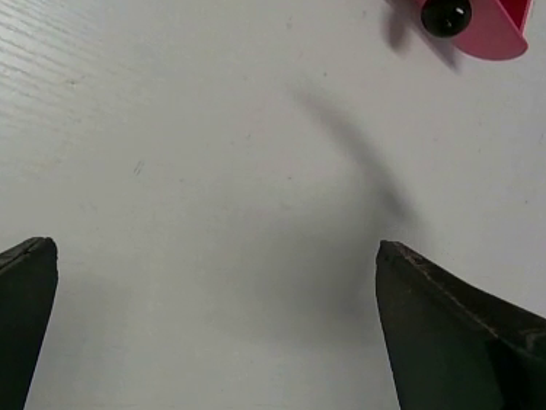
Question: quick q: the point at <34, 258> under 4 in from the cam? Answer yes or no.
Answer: No

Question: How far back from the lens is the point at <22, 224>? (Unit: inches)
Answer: About 8.6 in

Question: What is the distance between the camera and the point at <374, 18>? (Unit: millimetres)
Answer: About 369 mm

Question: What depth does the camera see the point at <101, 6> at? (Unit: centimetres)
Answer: About 23.1 cm

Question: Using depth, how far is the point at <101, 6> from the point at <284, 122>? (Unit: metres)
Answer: About 0.124 m

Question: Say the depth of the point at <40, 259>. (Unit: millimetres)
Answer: About 136 mm

